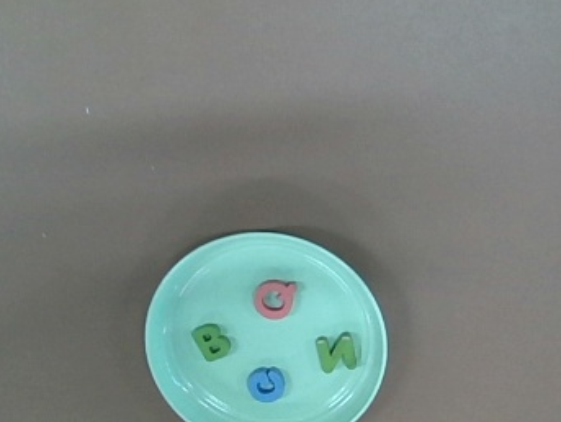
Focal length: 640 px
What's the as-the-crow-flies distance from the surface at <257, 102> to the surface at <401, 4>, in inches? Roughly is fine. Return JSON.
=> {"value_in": 5}
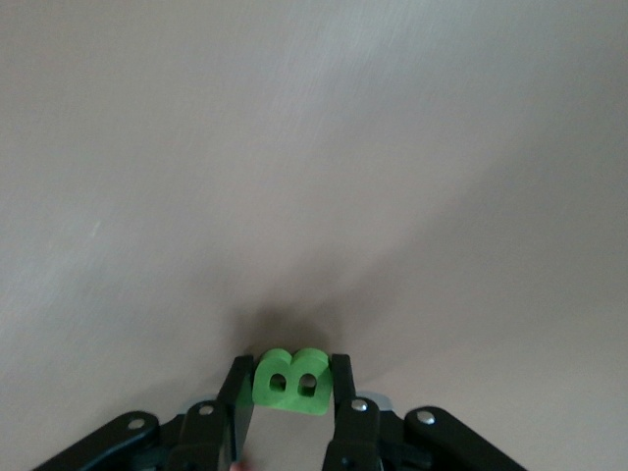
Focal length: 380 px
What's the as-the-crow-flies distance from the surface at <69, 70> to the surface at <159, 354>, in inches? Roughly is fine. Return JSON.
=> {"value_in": 5}
